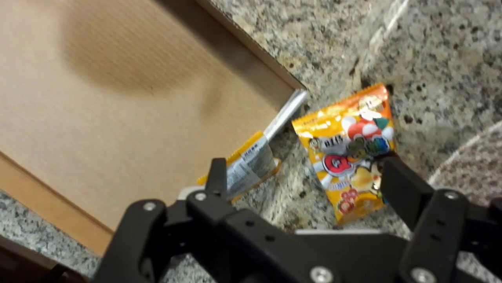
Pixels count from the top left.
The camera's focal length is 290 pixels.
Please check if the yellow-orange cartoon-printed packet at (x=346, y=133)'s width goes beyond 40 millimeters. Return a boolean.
true
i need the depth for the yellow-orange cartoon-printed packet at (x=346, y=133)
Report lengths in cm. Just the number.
26.4
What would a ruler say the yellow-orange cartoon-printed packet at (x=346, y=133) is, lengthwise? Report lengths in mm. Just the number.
109
